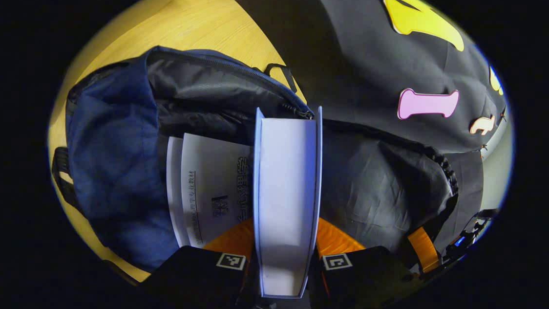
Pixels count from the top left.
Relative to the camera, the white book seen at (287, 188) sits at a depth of 98 mm.
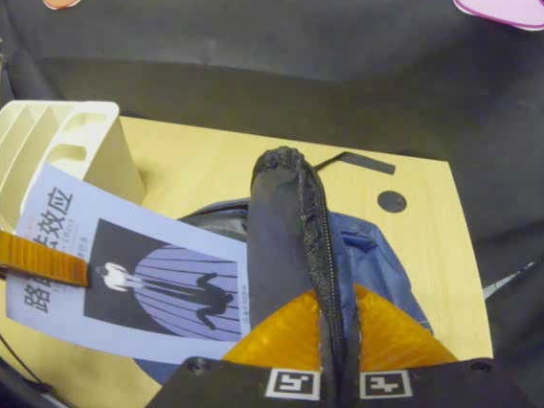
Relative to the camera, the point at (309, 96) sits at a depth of 563 mm.
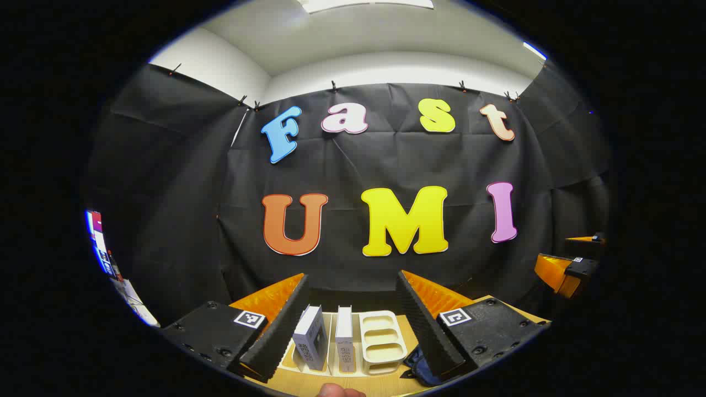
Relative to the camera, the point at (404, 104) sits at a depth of 714 mm.
